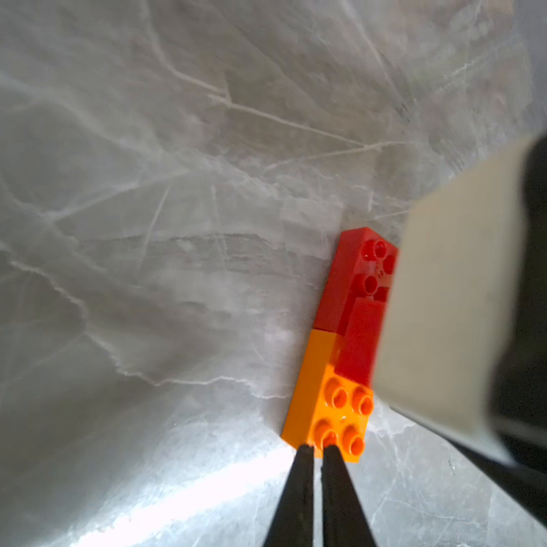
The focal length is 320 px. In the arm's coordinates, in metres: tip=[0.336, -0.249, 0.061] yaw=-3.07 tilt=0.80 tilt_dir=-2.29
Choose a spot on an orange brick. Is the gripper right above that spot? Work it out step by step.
Orange brick: pixel (329, 411)
Going straight down, the gripper lands at: (246, 419)
Offset right in the image ≈ 0.029 m
Offset up in the image ≈ 0.002 m
Image right, in the arm's axes = (cos(yaw), sin(yaw)) = (cos(-3.07), sin(-3.07)) = (-0.997, -0.072)
Image up, in the arm's axes = (-sin(yaw), cos(yaw)) = (0.072, -0.997)
Move = offset right * image right + offset up * image up = 0.029 * (-0.997, -0.072) + 0.002 * (0.072, -0.997) = (-0.029, -0.004) m
Target = tip + move = (0.336, -0.249) + (-0.029, -0.004) = (0.307, -0.253) m
Distance to move = sqrt((-0.029)^2 + (-0.004)^2) = 0.029 m
Lined up (within 0.02 m)? 0.029 >= 0.02, so no
